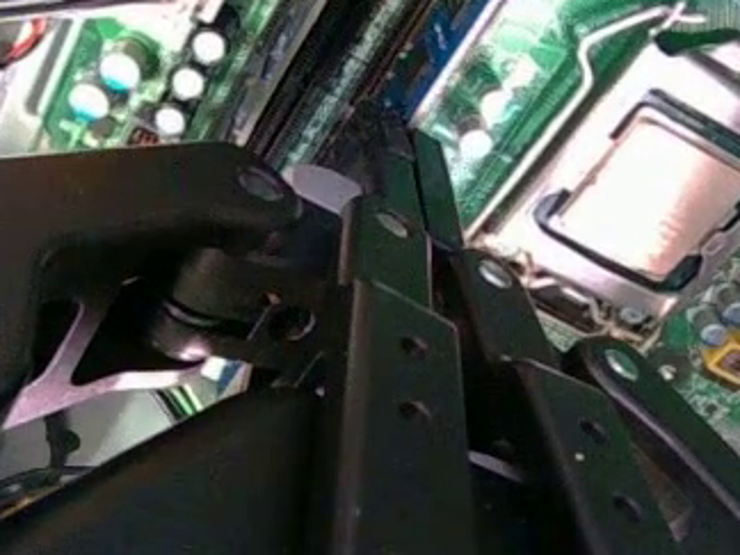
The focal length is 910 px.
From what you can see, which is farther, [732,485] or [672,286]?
[672,286]

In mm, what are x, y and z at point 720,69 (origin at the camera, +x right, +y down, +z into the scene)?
(67, -40, 174)

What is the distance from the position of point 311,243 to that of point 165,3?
50 mm

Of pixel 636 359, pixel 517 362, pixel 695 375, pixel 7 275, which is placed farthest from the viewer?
pixel 695 375

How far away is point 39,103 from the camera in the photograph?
192 millimetres

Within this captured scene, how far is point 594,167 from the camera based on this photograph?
0.18m

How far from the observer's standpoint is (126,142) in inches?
7.15

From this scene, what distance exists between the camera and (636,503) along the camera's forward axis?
9.1cm

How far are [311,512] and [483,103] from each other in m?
0.12

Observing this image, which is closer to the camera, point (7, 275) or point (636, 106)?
point (7, 275)

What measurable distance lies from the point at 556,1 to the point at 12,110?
11.7cm

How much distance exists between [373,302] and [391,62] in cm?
8.6

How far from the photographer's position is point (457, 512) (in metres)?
0.08

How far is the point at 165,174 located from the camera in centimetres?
11.1

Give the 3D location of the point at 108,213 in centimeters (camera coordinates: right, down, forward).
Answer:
(-2.9, -0.7, 9.8)

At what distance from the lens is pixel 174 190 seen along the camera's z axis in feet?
0.36

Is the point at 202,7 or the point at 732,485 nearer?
the point at 732,485

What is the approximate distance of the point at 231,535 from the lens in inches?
2.89

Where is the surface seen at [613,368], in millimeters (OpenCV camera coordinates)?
(32, 12, 123)

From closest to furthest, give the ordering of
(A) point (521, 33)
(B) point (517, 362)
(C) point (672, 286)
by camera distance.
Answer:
(B) point (517, 362) → (A) point (521, 33) → (C) point (672, 286)

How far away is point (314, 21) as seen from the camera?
15.2 centimetres
